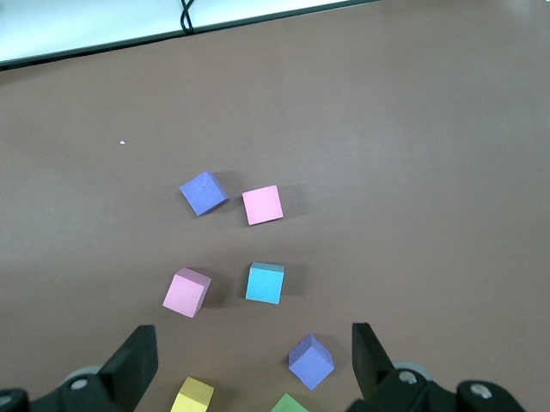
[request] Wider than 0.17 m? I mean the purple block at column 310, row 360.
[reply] No
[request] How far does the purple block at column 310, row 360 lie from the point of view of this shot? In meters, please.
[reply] 0.600 m
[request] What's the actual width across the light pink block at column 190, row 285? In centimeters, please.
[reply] 6.4 cm
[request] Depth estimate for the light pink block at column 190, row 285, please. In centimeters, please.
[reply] 59.5 cm
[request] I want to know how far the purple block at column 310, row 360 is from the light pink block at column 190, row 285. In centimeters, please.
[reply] 25.6 cm
